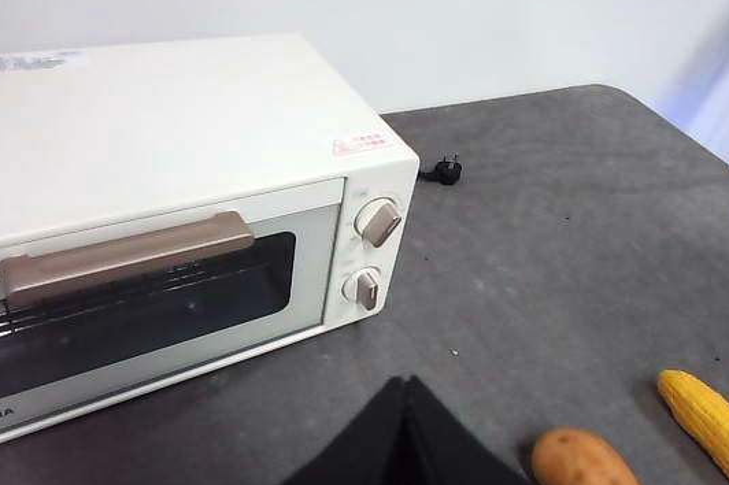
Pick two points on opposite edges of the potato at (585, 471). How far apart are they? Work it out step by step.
Physical size ≈ 7.4 cm
Edge pixels: (533, 471), (632, 471)
Size in the image = 632 - 533 = 99 px
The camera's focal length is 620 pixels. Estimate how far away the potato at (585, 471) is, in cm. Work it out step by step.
Depth = focal length × physical size / size in the image = 620 × 7.4 / 99 = 46.3 cm
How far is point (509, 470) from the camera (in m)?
0.088
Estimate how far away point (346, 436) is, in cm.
10.2
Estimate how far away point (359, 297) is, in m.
0.539
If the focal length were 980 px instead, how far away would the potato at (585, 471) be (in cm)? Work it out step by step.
Depth = focal length × physical size / size in the image = 980 × 7.4 / 99 = 73.3 cm
